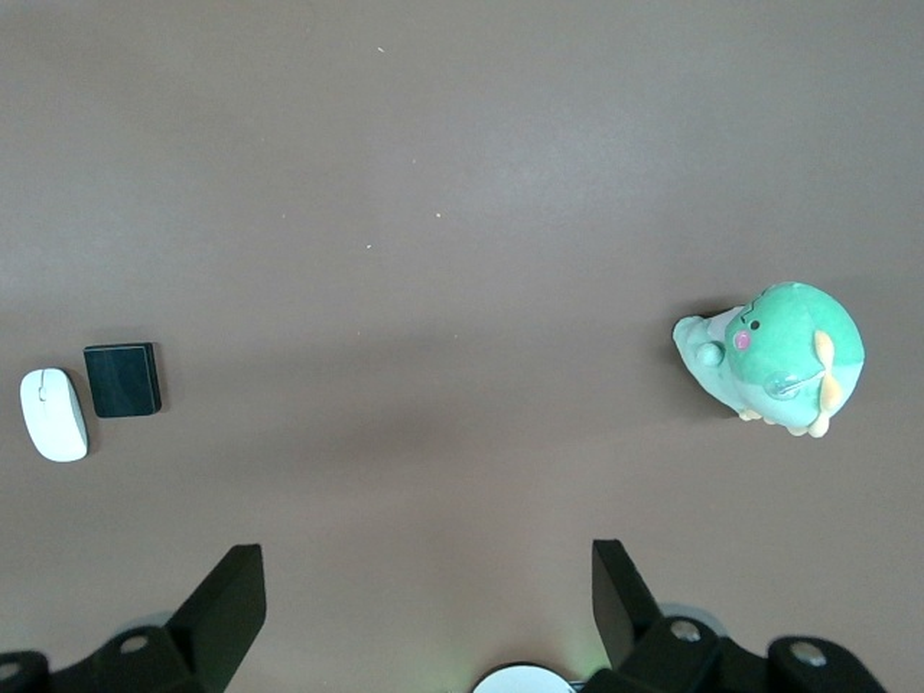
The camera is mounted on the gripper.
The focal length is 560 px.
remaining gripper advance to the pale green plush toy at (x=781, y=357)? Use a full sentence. Projected onto the approach axis, the distance from the fingertips to the pale green plush toy at (x=781, y=357) comes to 29.0 centimeters.
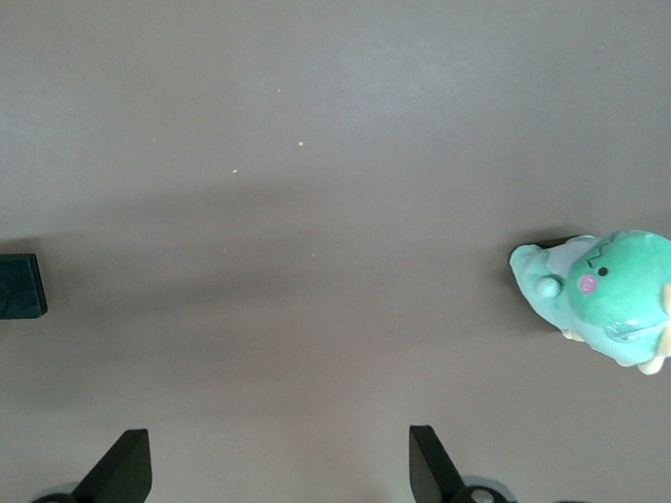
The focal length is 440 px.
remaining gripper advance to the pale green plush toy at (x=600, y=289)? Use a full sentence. Projected onto the approach axis, the distance from the fingertips to the pale green plush toy at (x=600, y=289) comes to 22.8 centimeters.
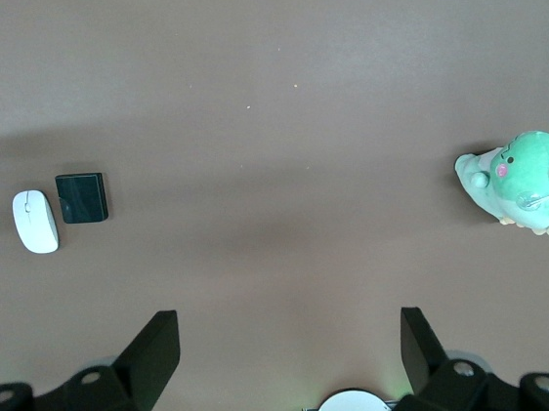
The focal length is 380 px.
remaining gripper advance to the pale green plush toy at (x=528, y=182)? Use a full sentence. Projected onto the approach axis, the distance from the fingertips to the pale green plush toy at (x=528, y=182) comes to 28.8 centimeters.
